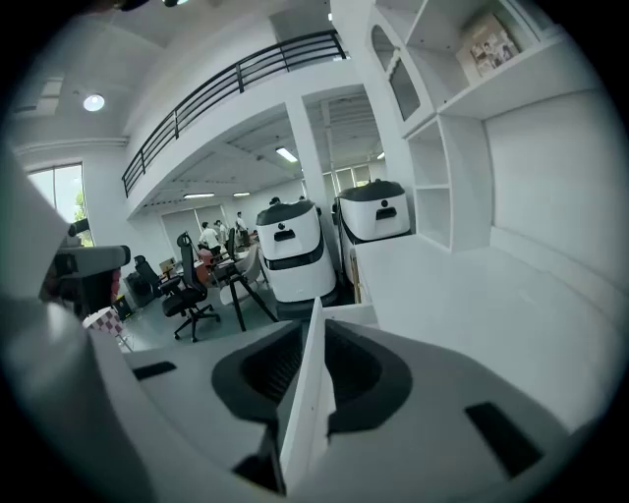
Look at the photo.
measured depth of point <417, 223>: 67 cm.
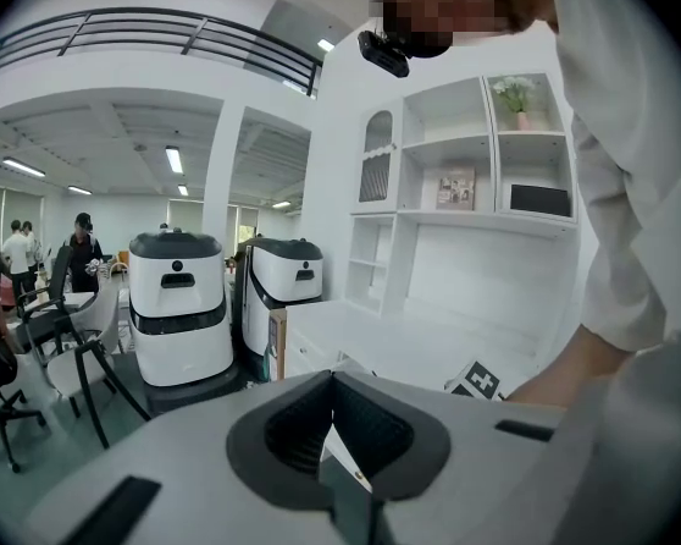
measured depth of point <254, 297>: 115 cm.
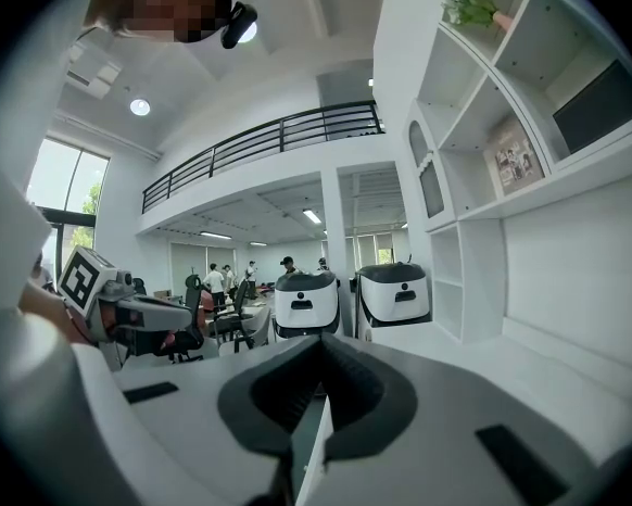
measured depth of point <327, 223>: 195 cm.
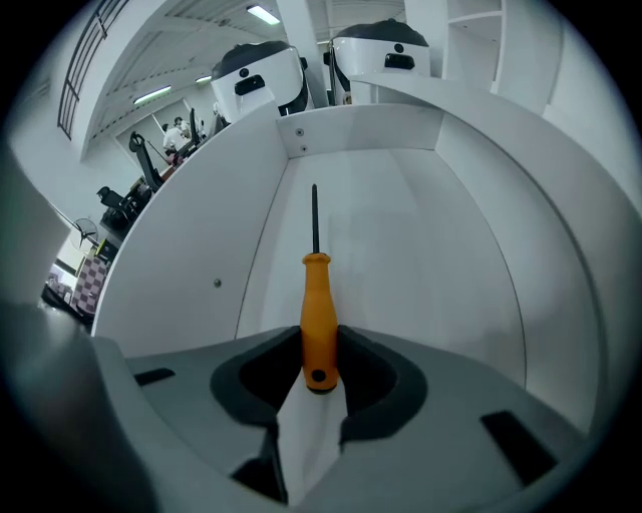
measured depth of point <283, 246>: 16 cm.
